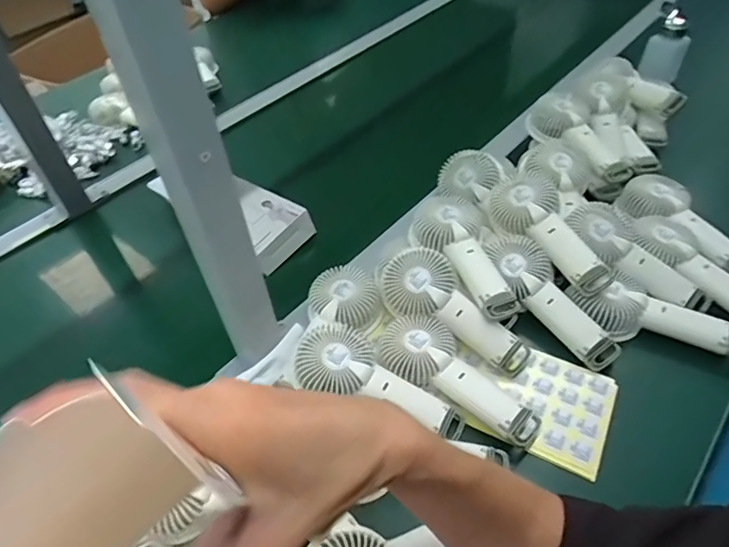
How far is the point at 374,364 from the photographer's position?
51.9 cm

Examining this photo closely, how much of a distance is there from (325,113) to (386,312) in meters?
1.185

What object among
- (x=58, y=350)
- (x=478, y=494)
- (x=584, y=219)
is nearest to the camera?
(x=478, y=494)

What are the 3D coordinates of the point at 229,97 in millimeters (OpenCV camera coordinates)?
(-406, -533, 1537)

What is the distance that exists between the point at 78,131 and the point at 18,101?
8.23 inches

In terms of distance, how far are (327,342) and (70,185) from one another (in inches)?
19.58

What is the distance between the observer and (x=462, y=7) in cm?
153.8

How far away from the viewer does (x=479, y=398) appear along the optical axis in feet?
1.660

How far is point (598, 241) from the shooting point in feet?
1.926

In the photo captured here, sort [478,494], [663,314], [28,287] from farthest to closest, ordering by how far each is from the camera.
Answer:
[28,287], [663,314], [478,494]

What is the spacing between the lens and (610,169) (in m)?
0.683

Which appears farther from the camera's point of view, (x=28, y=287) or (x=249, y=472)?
(x=28, y=287)

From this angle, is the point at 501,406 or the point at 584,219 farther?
the point at 584,219

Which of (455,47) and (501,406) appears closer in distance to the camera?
(501,406)

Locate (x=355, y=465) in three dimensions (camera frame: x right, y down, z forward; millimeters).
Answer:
(-4, 88, 232)

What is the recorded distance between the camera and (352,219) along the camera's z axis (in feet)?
6.445

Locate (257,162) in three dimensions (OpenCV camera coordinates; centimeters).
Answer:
(-37.2, -38.5, 176.9)

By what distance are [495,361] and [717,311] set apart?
257mm

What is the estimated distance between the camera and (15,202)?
79.4 cm

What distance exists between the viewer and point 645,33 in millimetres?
846

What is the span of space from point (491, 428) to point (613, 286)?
220mm

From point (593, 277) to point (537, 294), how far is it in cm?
6.2

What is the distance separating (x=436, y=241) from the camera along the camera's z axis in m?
0.603
